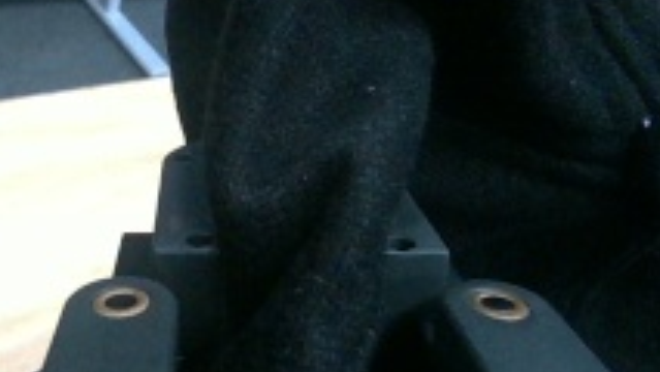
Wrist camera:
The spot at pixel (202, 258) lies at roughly 3.2 inches from the camera.
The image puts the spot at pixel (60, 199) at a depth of 17.8 inches.
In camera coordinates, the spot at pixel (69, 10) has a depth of 74.9 inches.
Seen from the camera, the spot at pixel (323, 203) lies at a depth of 3.2 inches.
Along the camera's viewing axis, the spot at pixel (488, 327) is 2.9 inches out.
